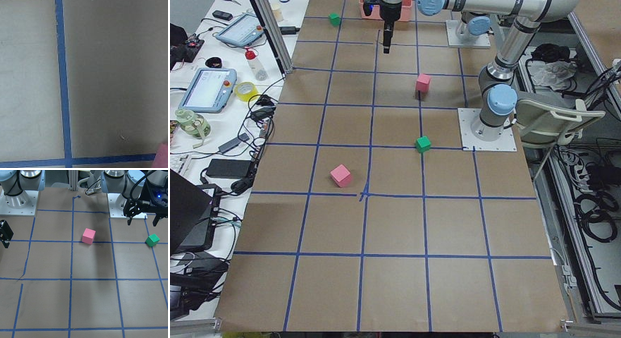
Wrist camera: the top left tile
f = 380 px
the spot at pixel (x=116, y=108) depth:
20.7 inches
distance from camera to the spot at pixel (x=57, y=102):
20.4 inches
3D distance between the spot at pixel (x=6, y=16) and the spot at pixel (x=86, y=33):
4.2 inches
